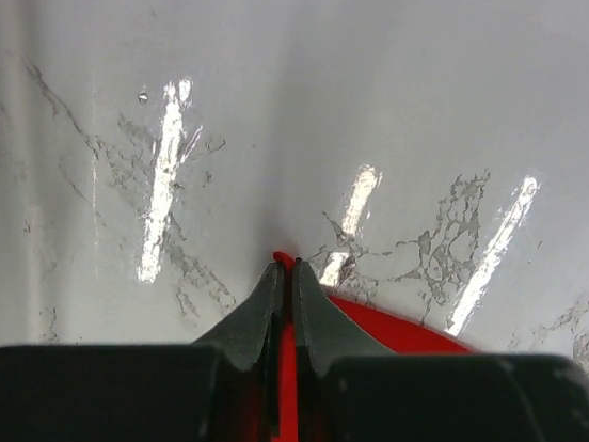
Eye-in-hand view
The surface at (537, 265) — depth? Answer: About 155 mm from the camera.
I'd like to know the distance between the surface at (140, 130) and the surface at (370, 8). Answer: Roughly 78 mm.
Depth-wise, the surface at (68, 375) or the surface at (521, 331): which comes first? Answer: The surface at (68, 375) is the nearer one.
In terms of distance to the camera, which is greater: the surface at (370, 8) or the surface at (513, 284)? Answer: I'd go with the surface at (513, 284).
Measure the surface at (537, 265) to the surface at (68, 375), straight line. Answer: Roughly 164 mm.
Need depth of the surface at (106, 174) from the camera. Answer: Roughly 135 mm from the viewpoint.
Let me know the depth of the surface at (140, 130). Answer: It's about 130 mm away.
